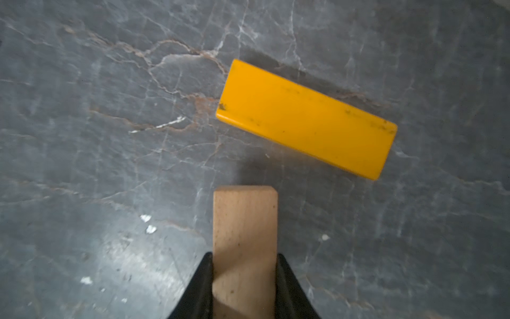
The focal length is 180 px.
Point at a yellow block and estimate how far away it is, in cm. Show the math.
Pixel: (268, 105)
Endpoints: (224, 88), (387, 153)
Apparent size = √((387 − 224)² + (153 − 88)²) = 175 px
Actual size ≈ 8.7 cm
Distance = focal length × actual size / apparent size = 180 × 8.7 / 175 = 8.9 cm
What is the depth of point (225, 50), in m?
0.10
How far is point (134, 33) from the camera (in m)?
0.10
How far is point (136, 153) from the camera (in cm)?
10.4
